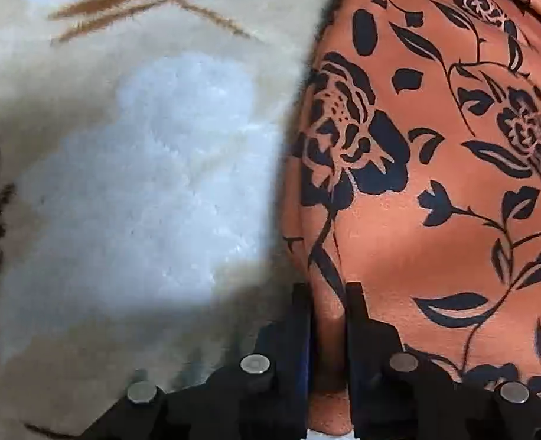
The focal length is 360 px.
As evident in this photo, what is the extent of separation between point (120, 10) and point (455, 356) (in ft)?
0.651

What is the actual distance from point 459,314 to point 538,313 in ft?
0.152

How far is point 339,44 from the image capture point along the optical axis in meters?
0.139

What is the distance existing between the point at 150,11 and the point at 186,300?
4.60 inches

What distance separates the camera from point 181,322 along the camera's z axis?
118 millimetres

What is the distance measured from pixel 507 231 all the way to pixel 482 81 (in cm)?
8.8

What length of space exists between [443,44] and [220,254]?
15.9cm

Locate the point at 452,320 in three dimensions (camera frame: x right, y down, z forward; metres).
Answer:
(0.068, 0.039, 0.122)

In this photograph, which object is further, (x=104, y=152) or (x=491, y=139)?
(x=491, y=139)

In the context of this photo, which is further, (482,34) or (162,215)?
(482,34)

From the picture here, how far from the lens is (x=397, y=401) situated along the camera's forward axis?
68 mm

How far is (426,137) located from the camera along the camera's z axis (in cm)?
14.3

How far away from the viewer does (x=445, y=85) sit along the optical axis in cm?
15.5

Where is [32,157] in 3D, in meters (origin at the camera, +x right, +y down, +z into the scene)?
(-0.091, -0.022, 0.113)

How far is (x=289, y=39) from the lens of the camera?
142 millimetres

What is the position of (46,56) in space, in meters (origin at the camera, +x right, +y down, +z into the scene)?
(-0.096, -0.064, 0.118)

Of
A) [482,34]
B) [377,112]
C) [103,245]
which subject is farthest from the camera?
[482,34]

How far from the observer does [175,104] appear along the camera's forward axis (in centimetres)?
12.4

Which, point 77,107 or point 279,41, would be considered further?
point 279,41

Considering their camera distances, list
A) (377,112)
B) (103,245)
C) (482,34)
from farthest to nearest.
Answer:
(482,34) → (377,112) → (103,245)

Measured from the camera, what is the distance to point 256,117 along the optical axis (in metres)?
0.129

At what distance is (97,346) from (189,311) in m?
0.037

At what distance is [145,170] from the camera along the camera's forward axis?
120 mm
